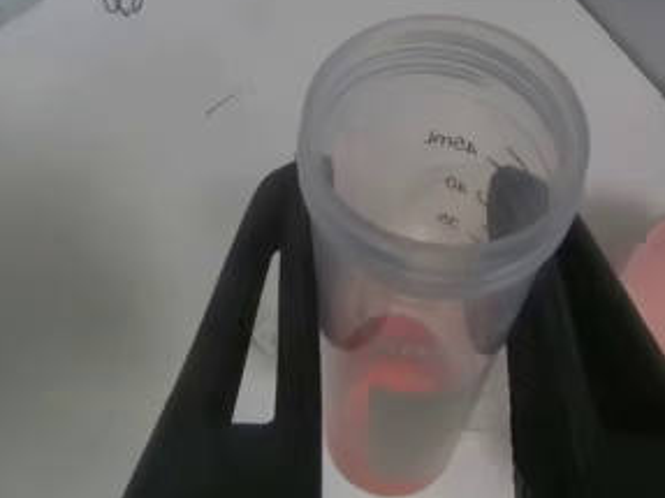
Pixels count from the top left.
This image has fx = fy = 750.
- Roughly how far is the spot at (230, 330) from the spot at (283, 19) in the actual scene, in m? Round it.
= 0.28
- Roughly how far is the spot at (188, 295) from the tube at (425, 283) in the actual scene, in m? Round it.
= 0.23
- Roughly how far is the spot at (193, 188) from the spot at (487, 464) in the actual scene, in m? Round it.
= 0.17
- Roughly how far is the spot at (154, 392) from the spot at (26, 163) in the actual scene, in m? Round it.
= 0.10
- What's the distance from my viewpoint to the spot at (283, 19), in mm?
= 346
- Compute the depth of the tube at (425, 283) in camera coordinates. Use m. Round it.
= 0.09
